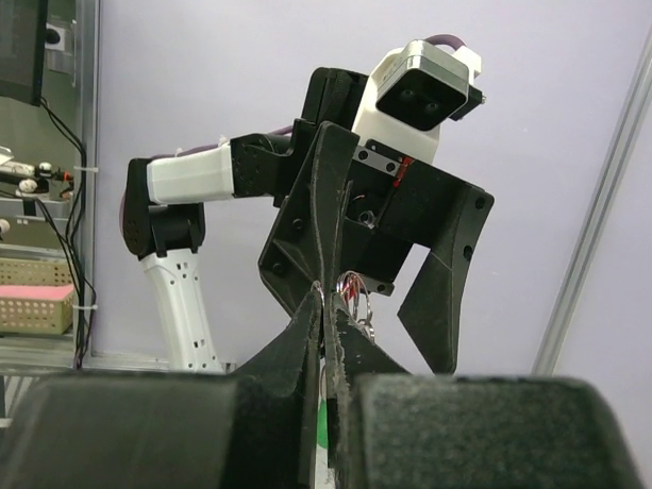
Q1. Let me check the distance from pixel <507, 9> to pixel <132, 67>. Use inches. No need to be exact. Just the number.
A1. 26

Q2. Would pixel <67, 13> be farther from the viewpoint than pixel <294, 266>? Return a boolean.
A2. True

Q3. What's the distance between pixel <294, 266> and pixel <595, 273>? Use inches. No need to be exact. Just the number.
A3. 35

Q4. What depth would a depth sensor at the camera report for pixel <507, 9>? Use inches. No need to be exact. Just the number.
A4. 30

Q5. Range to pixel <13, 186>? Use inches. No need to be exact. Just the number.
A5. 66

